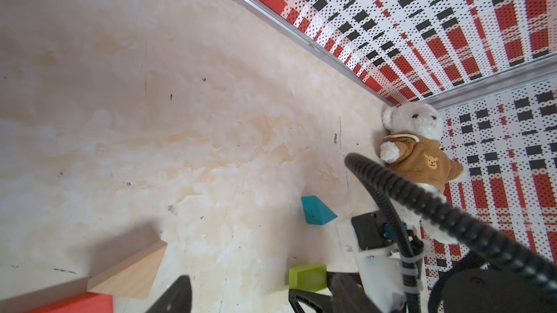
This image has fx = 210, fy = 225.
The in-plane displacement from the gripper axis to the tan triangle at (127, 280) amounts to 0.101 meters left and 0.055 meters down.
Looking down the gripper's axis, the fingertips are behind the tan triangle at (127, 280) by 0.044 meters.
